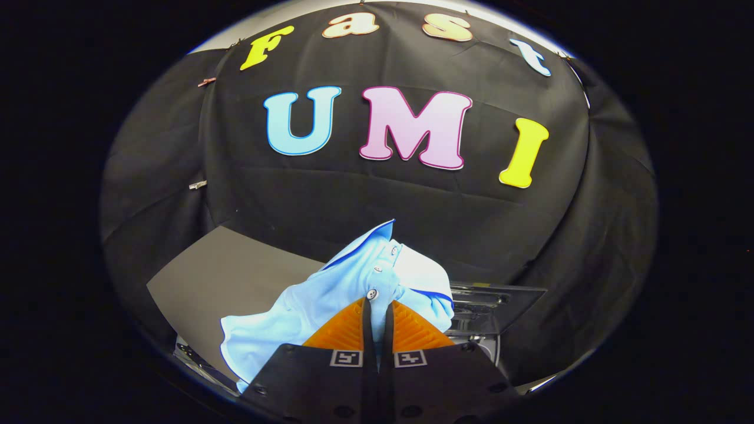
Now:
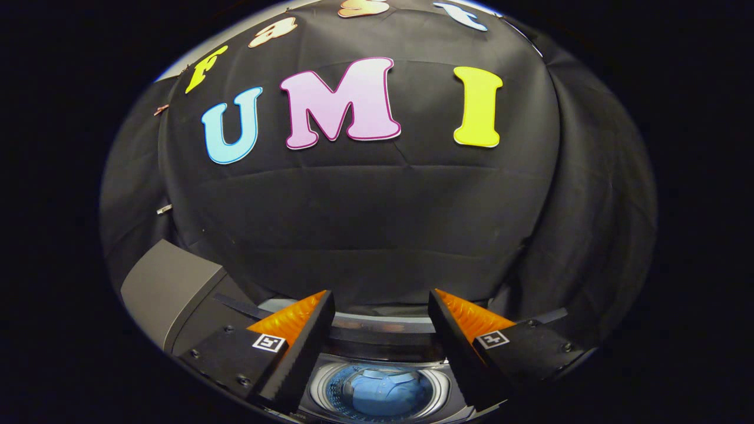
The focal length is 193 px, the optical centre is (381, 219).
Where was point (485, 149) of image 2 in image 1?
[519, 188]
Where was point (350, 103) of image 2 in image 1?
[427, 132]
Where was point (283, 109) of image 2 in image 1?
[360, 117]
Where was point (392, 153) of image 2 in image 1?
[450, 181]
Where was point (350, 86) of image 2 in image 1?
[431, 116]
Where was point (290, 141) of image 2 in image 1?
[364, 150]
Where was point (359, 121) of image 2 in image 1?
[431, 149]
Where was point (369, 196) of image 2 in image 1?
[423, 210]
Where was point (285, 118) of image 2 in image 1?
[362, 127]
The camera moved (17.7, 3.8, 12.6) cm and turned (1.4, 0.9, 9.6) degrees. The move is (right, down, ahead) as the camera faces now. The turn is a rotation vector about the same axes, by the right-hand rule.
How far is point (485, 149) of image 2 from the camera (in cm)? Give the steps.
Match in image 1: (519, 188)
Lens distortion: too large to triangulate
Depth ≈ 49.0 cm
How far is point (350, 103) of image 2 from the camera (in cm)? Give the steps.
Match in image 1: (427, 132)
Lens distortion: too large to triangulate
Depth ≈ 44.7 cm
